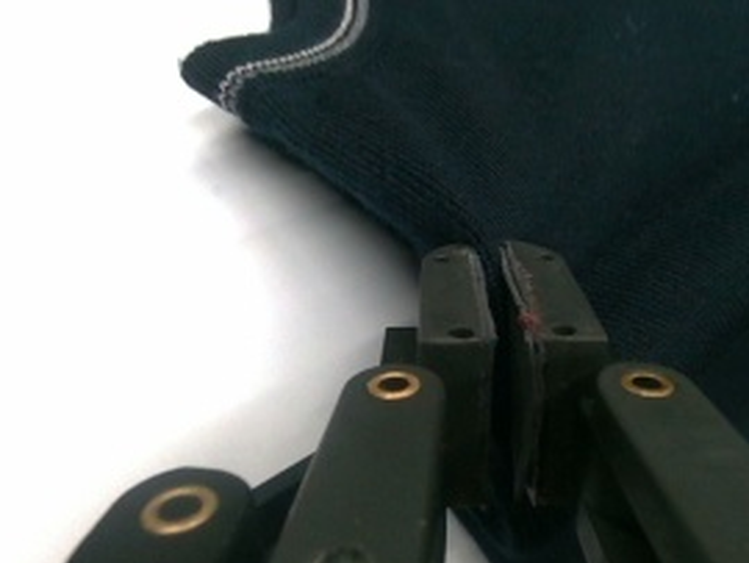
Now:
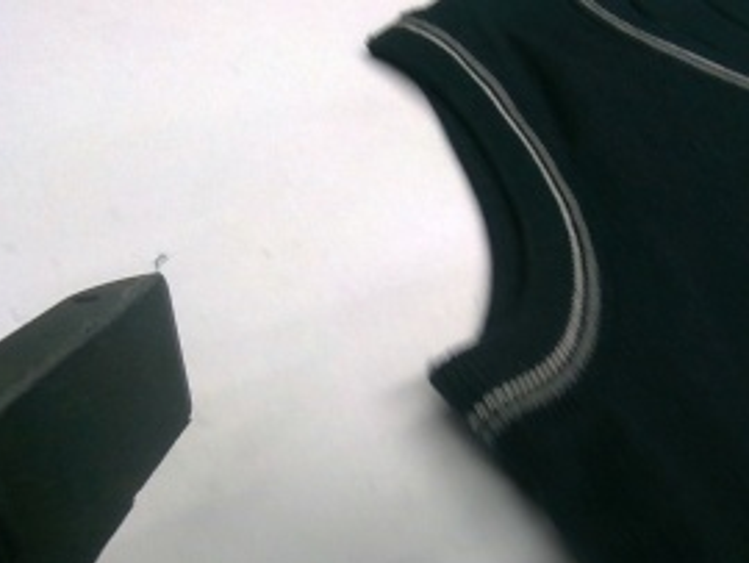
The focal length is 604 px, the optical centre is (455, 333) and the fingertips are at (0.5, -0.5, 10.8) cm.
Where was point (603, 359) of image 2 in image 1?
[358, 51]
